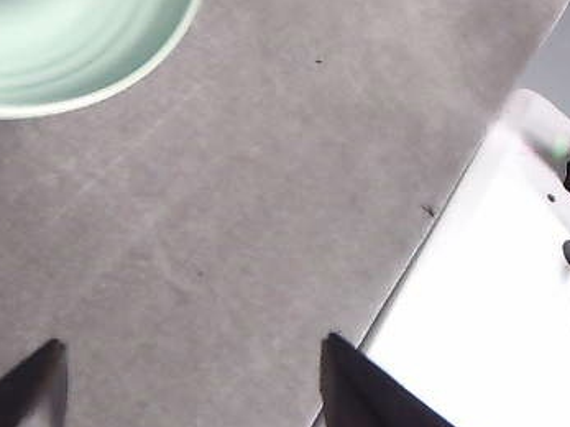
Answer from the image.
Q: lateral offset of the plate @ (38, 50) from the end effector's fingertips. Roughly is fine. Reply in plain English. Best guess: 7 centimeters left.
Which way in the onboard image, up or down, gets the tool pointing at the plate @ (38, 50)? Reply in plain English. That's a move up.
